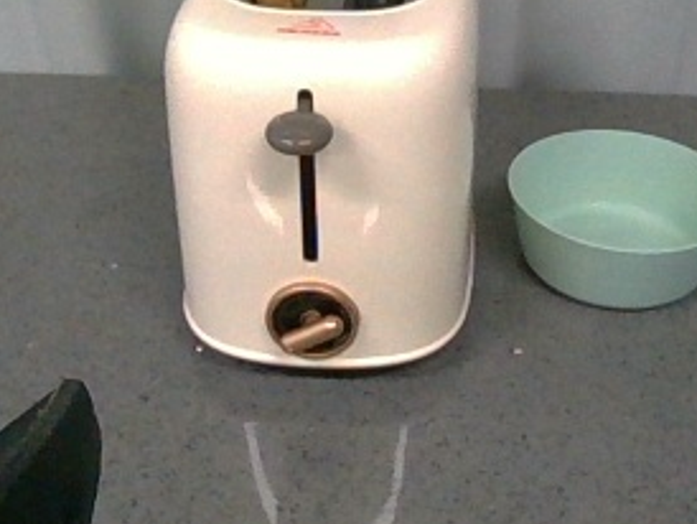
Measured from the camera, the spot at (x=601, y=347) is 0.48 m away.
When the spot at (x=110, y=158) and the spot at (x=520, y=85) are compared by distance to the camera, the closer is the spot at (x=110, y=158).
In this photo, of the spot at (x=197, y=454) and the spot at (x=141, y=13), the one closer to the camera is the spot at (x=197, y=454).
